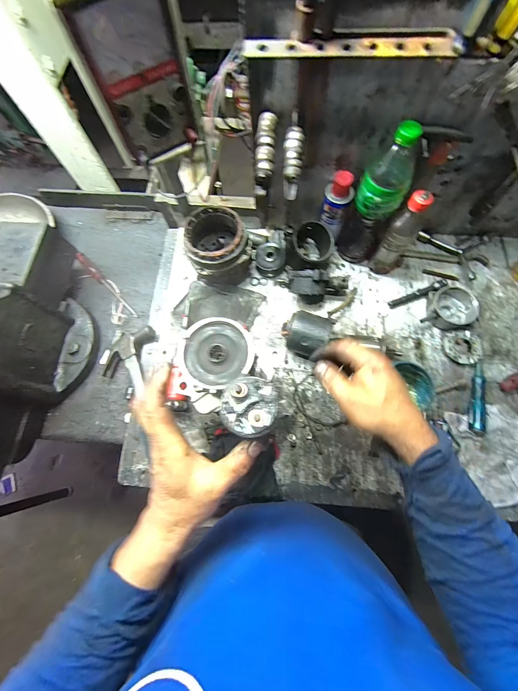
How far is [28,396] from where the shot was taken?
1.654 feet

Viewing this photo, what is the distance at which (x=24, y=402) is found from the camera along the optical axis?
50.4cm

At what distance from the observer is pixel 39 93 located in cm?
59.4

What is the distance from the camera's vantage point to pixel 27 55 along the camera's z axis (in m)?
0.538

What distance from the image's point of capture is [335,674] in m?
0.183

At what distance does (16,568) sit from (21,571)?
0.028 m

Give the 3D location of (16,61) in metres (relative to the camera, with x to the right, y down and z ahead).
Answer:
(-0.482, -0.565, 0.542)

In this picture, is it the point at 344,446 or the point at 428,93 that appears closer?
the point at 428,93

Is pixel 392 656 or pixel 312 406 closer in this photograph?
pixel 392 656

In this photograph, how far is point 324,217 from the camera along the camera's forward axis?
556 mm

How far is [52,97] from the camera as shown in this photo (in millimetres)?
600

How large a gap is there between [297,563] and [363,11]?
0.594 m

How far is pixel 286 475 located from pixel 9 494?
1.527 metres

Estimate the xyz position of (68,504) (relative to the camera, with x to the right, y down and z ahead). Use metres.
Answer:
(-0.937, 0.780, 1.338)

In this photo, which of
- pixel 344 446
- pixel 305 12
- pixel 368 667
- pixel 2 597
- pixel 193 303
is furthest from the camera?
pixel 2 597

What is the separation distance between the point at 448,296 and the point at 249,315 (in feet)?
1.401

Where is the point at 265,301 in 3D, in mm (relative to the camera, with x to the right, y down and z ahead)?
(14, -98, 605)

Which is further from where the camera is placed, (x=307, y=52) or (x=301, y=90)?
(x=301, y=90)

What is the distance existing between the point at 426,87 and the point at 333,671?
62.0 centimetres

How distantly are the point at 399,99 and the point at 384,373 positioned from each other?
39.2cm

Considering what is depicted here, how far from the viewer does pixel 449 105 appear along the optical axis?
38.8 cm

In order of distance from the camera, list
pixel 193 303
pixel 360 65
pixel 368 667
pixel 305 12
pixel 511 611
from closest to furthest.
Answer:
pixel 368 667 < pixel 511 611 < pixel 305 12 < pixel 360 65 < pixel 193 303

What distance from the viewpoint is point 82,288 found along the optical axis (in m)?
0.668
